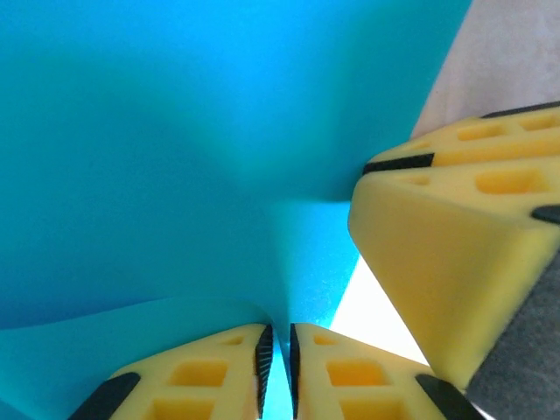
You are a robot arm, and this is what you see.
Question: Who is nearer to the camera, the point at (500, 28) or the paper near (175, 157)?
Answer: the paper near (175, 157)

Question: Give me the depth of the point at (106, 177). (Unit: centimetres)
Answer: 6.2 centimetres

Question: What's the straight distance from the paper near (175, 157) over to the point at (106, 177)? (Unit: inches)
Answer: 0.5 inches

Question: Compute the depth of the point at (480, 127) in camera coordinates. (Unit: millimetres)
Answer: 82 millimetres

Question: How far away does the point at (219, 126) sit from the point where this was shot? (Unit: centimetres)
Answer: 6.8 centimetres

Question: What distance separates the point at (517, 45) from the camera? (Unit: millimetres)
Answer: 99 millimetres

